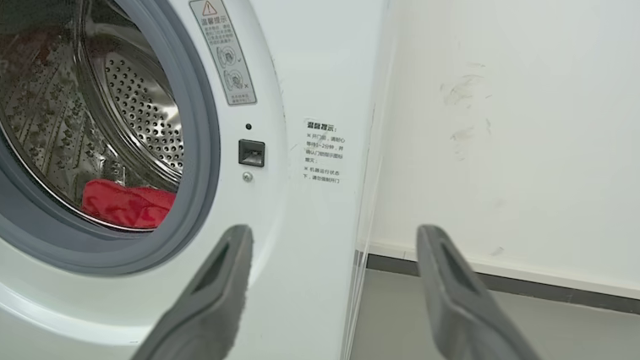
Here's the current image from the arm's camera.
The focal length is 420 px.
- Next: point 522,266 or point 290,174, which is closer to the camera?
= point 290,174
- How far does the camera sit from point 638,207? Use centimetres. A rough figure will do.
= 85
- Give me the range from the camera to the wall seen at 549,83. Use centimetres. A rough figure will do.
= 82
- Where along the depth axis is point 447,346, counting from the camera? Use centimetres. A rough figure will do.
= 9
